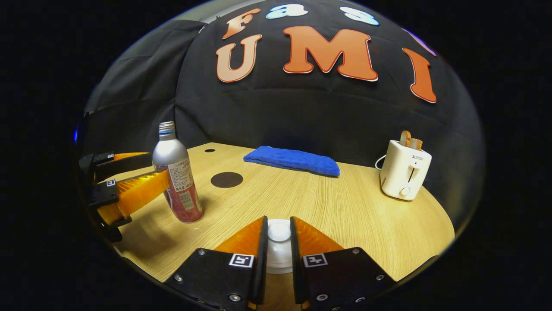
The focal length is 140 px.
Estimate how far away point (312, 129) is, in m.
0.565
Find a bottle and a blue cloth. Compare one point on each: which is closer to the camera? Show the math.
Bottle: pixel (171, 158), depth ≈ 16.3 cm
Blue cloth: pixel (296, 160), depth ≈ 53.7 cm
Depths: 16.3 < 53.7
Closer: bottle
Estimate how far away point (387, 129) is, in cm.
41.0
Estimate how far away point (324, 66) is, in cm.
40.3
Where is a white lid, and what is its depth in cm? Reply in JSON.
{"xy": [278, 254], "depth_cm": 9.6}
